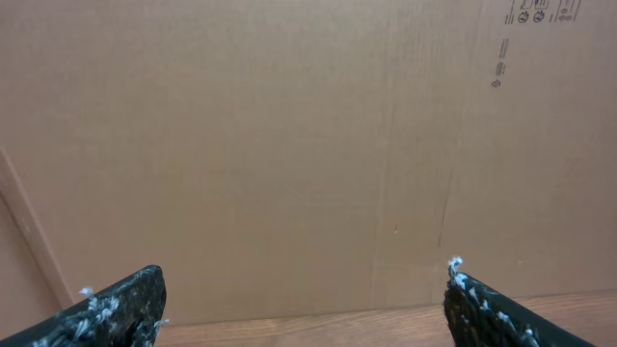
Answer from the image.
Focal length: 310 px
[INFO] lens-to-surface at (465, 220) distance (cm): 65.4
[INFO] depth of the surface at (50, 104) (cm): 51.3
[INFO] the surface at (128, 190) distance from lens (cm): 58.6
[INFO] farther one between the surface at (212, 227) and the surface at (486, 17): surface at (212, 227)
[INFO] the surface at (465, 220) → the surface at (319, 159) length (cm): 34.0
[INFO] the surface at (319, 159) camera distance (cm): 57.7
[INFO] the surface at (567, 168) depth estimate (cm): 61.1
[INFO] 3D distance between the surface at (128, 190) and the surface at (486, 17) (cm): 68.4
